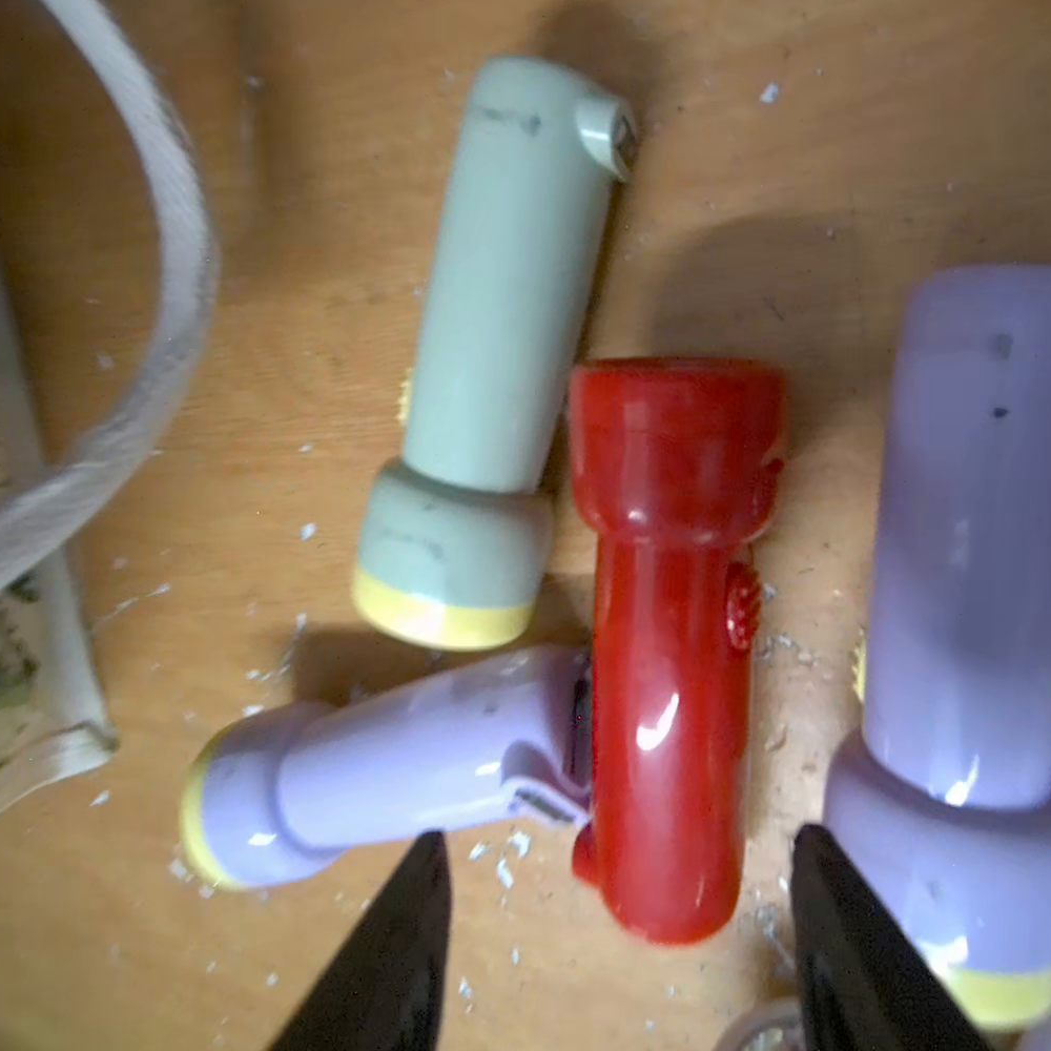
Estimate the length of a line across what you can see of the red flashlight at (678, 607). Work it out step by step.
True span ≈ 11.4 cm
Opposite edges: (678, 358), (678, 946)
Apparent span = 946 - 358 = 588 px
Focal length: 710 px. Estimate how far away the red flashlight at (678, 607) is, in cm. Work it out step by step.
Depth = focal length · true span / apparent span = 710 · 11.4 / 588 = 13.8 cm
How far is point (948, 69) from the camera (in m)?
0.142
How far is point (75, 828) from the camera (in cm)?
29.2
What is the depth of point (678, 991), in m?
0.190
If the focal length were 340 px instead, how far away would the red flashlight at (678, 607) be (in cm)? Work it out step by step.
Depth = focal length · true span / apparent span = 340 · 11.4 / 588 = 6.6 cm
